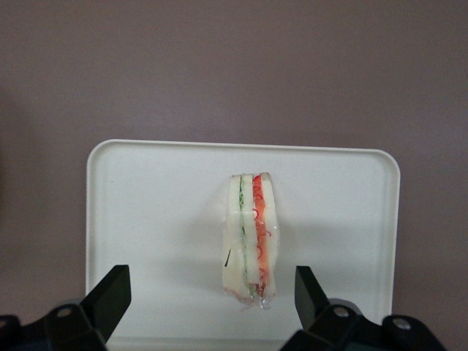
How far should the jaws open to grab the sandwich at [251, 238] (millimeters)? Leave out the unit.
60
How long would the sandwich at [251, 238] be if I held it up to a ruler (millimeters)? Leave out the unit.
146
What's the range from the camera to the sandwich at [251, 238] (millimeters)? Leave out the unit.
297
